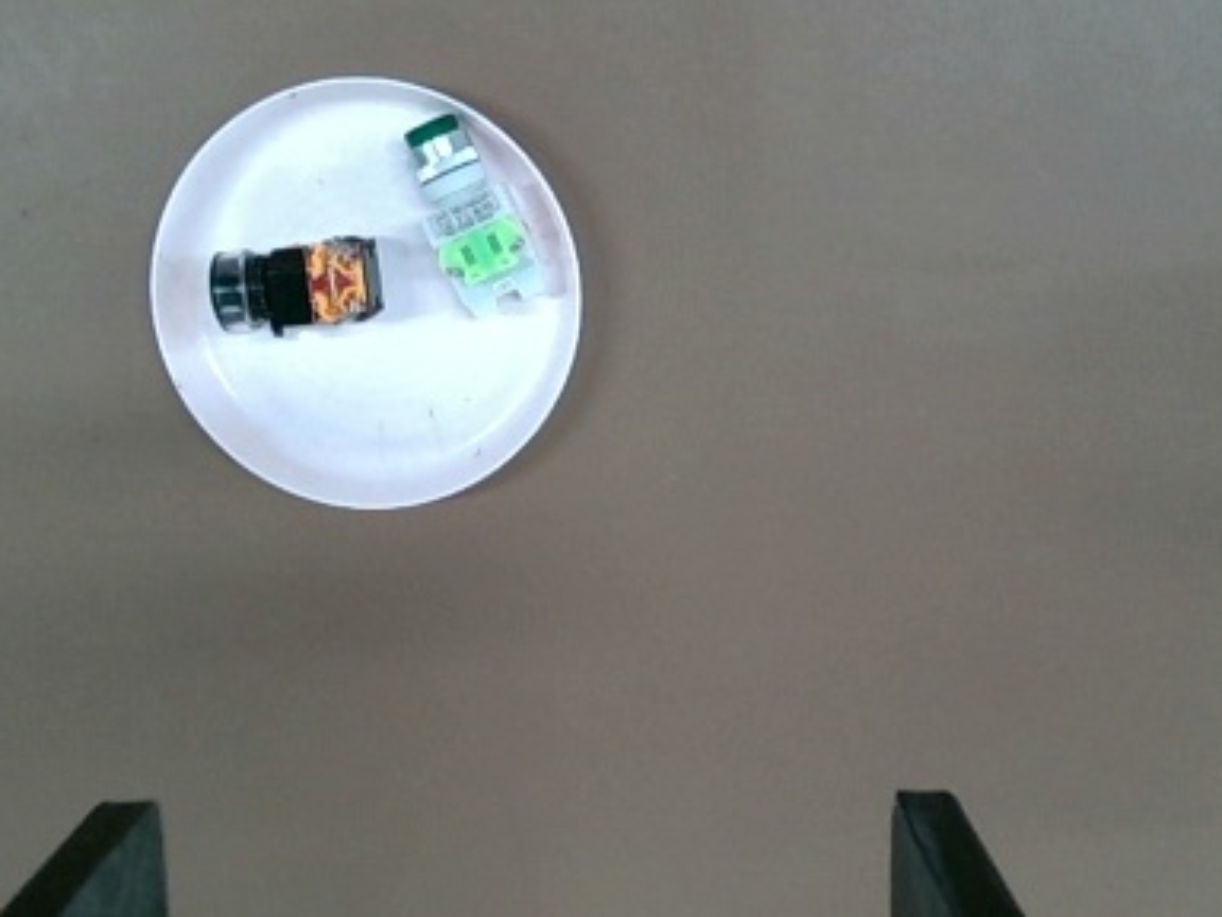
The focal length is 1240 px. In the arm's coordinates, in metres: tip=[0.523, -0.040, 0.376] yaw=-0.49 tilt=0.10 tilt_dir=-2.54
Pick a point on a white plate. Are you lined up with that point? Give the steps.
White plate: pixel (396, 409)
Spot straight below the gripper: (630, 347)
Error right in the picture ≈ -0.104 m
Error up in the picture ≈ -0.026 m
Picture right, in the arm's axes = (cos(yaw), sin(yaw)) = (cos(-0.49), sin(-0.49)) = (0.882, -0.471)
Picture up, in the arm's axes = (-sin(yaw), cos(yaw)) = (0.471, 0.882)
Move = error right × picture right + error up × picture up = -0.104 × (0.882, -0.471) + (-0.026) × (0.471, 0.882) = (-0.104, 0.026) m
Goal = tip + move = (0.523, -0.040) + (-0.104, 0.026) = (0.419, -0.014) m
Distance to move = √((-0.104)² + 0.026²) = 0.107 m
Lined up (within 0.02 m)? 0.107 ≥ 0.02, so no
